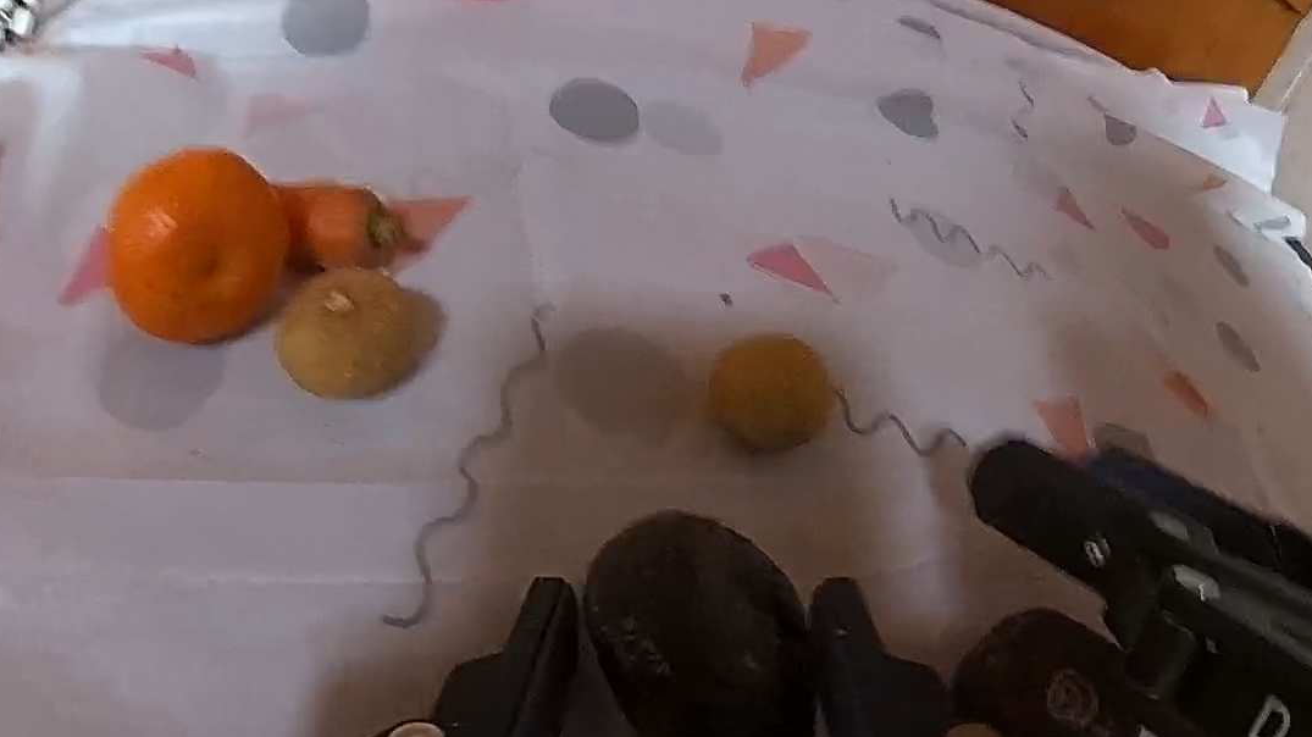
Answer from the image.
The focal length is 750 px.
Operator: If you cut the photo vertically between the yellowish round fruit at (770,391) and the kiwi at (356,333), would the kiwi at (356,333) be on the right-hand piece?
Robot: No
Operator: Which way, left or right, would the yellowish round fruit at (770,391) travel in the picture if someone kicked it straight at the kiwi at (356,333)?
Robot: Left
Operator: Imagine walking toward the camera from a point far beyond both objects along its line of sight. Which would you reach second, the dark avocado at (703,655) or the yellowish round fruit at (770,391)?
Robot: The dark avocado
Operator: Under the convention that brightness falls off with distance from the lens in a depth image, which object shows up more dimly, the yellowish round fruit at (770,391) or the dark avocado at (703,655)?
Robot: The yellowish round fruit
